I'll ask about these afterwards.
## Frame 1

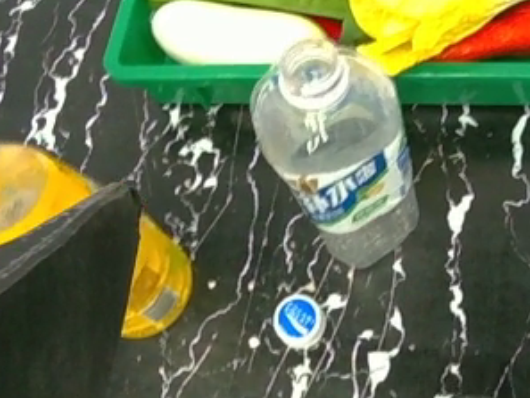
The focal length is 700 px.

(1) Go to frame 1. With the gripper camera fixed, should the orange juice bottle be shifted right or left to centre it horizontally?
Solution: right
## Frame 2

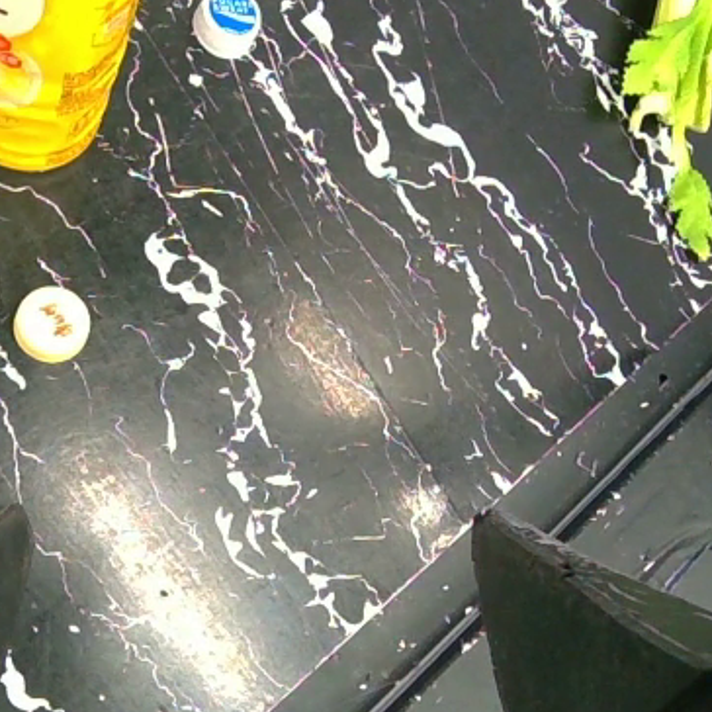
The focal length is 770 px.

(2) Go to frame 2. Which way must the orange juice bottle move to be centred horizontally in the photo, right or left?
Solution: right
